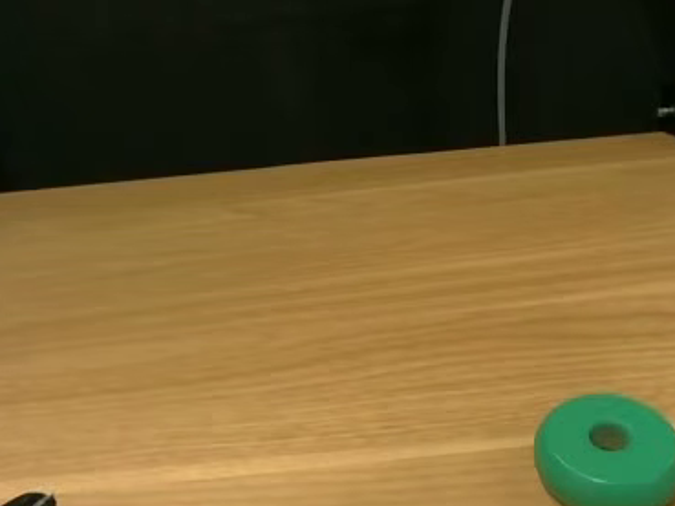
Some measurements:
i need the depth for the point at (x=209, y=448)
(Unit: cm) The camera is 32.6 centimetres from the point at (x=209, y=448).
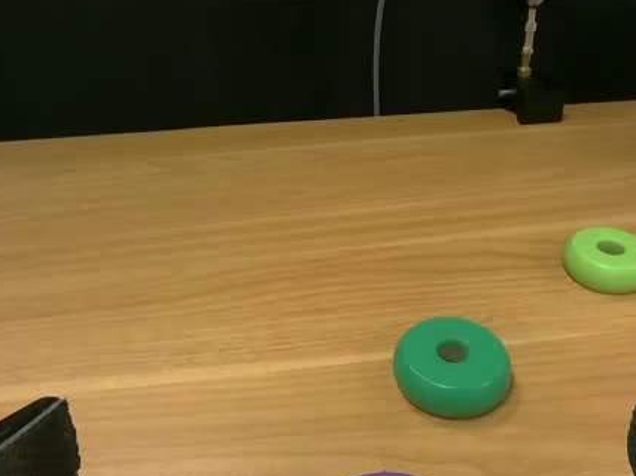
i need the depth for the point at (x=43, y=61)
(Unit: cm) The camera is 64.4 centimetres from the point at (x=43, y=61).
